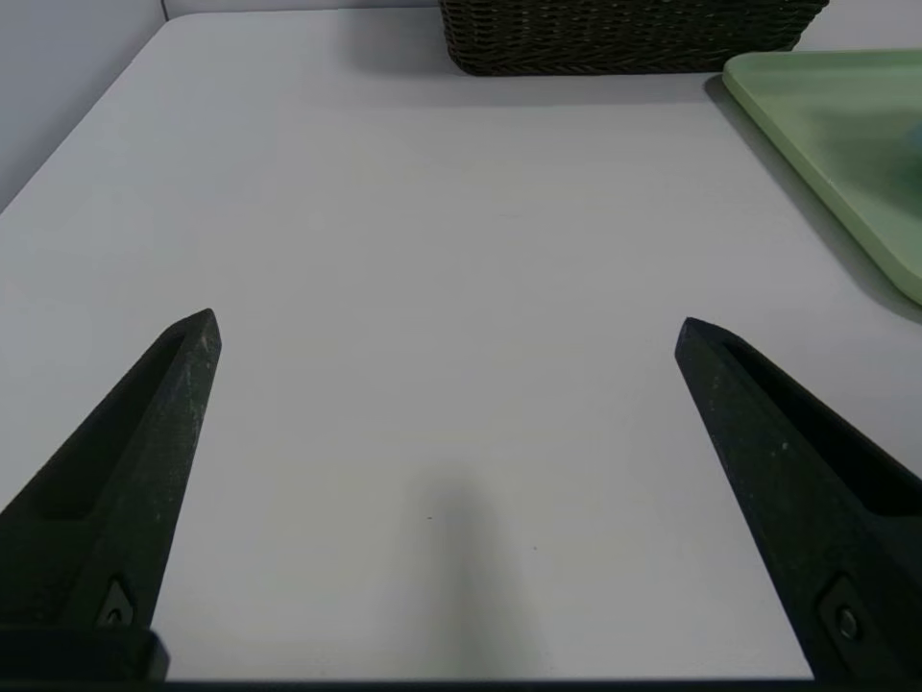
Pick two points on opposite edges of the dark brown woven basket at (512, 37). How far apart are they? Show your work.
Actual size ≈ 23.8 cm
Edge pixels: (446, 37), (799, 37)
Size in the image = 799 − 446 = 353 px
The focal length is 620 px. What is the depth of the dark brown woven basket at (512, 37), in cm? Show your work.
Distance from the camera = focal length × actual size / size in the image = 620 × 23.8 / 353 = 41.8 cm
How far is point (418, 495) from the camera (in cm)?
20.0
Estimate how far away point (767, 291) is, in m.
0.265
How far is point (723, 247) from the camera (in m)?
0.288
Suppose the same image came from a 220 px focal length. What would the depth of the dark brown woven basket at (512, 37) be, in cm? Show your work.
Distance from the camera = focal length × actual size / size in the image = 220 × 23.8 / 353 = 14.8 cm
